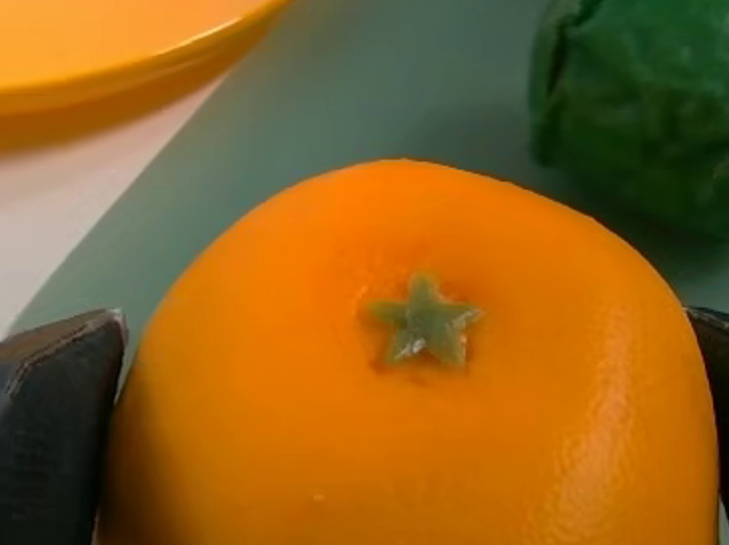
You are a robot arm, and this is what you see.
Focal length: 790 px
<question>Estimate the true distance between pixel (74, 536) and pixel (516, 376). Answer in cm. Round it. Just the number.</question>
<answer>5</answer>
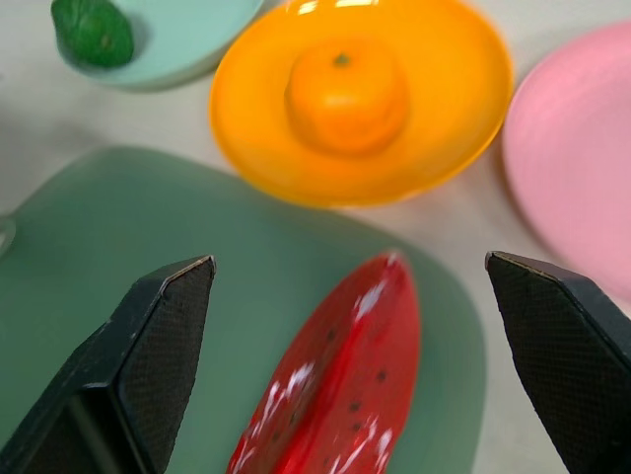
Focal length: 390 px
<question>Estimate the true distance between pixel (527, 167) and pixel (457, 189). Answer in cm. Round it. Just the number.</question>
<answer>4</answer>
